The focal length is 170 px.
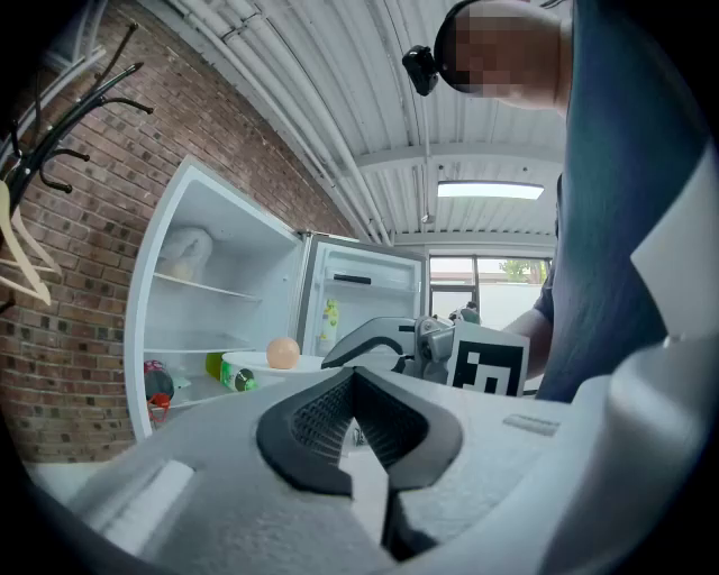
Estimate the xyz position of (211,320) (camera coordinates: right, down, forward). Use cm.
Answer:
(-70.3, 16.9, 65.4)

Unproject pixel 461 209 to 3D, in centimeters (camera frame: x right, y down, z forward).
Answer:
(174.8, -130.2, 249.7)

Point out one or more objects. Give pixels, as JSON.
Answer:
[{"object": "egg", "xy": [283, 354]}, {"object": "plate", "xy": [249, 361]}]

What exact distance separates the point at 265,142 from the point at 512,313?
16.311 feet

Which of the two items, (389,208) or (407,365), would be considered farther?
(389,208)

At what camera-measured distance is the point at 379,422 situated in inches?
3.08

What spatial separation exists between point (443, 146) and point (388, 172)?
77.4cm

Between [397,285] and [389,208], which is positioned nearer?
[397,285]

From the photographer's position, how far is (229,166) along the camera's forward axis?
824mm

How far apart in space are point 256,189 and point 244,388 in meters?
1.305

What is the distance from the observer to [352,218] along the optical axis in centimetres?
249.5

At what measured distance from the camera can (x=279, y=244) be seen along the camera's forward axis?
62.9cm

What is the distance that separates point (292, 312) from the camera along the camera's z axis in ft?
1.900

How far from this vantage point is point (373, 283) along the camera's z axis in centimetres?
62.3

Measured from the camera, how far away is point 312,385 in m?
0.082

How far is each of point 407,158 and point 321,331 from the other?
1.867m

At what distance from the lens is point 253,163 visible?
991 mm

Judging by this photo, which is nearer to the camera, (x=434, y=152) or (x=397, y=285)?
(x=397, y=285)
